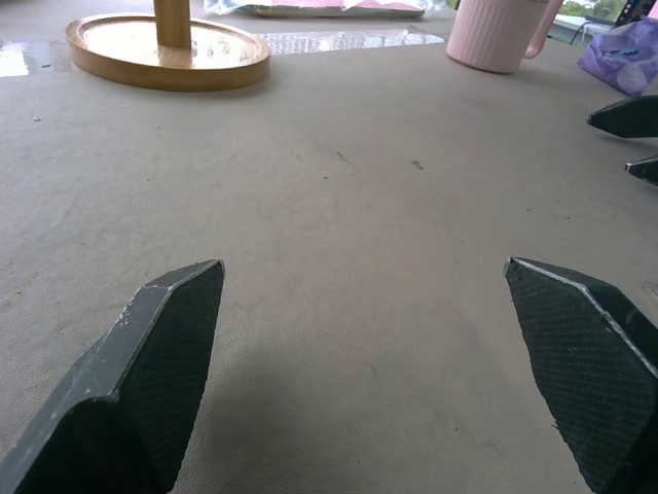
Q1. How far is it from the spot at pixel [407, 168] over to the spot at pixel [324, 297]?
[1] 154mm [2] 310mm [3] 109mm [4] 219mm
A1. [3]

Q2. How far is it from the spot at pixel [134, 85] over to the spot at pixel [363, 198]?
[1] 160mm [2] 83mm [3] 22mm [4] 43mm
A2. [1]

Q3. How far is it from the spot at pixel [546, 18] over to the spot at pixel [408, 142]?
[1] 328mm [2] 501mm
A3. [1]

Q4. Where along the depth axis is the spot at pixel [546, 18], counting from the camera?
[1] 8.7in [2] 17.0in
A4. [2]

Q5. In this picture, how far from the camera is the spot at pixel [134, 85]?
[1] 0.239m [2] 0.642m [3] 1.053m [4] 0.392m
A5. [1]

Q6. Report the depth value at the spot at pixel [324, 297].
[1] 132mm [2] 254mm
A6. [1]

